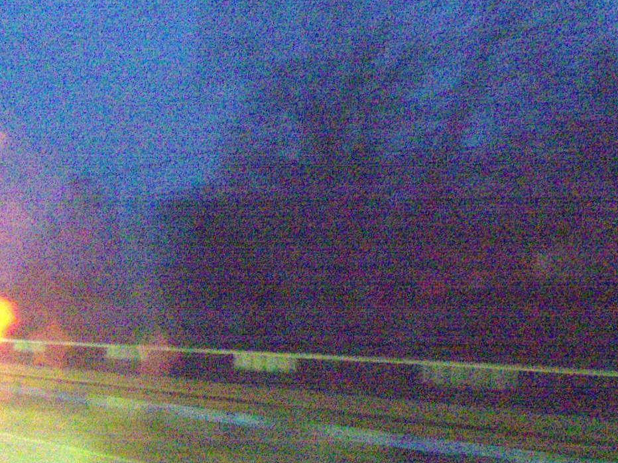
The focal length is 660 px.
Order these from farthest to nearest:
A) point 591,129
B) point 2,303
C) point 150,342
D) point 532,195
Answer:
point 591,129 → point 532,195 → point 150,342 → point 2,303

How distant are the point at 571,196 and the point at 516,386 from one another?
12751 millimetres

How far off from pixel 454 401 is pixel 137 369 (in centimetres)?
1862

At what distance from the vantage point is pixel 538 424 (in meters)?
21.9

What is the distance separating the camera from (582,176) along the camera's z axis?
34.5m

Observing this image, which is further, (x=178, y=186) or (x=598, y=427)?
(x=178, y=186)

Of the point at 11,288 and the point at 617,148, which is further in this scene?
the point at 617,148

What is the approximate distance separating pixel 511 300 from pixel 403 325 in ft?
15.9

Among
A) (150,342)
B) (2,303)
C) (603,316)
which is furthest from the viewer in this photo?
(603,316)

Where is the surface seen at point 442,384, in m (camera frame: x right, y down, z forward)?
(4.90, 5.61, 25.88)

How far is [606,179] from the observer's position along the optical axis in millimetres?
34266

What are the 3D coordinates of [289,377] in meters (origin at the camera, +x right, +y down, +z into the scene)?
(-0.83, 5.94, 27.52)

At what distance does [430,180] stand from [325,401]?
12.1 metres

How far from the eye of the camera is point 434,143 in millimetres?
32916

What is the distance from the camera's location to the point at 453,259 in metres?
28.6

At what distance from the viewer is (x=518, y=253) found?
88.4ft

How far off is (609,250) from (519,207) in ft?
12.1

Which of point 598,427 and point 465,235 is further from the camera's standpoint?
point 465,235

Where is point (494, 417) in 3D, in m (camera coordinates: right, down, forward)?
(5.93, 5.98, 22.84)

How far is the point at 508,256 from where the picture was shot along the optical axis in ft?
88.7

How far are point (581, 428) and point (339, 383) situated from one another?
8880mm

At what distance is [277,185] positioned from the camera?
35.1 m

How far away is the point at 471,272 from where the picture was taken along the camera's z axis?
93.3ft
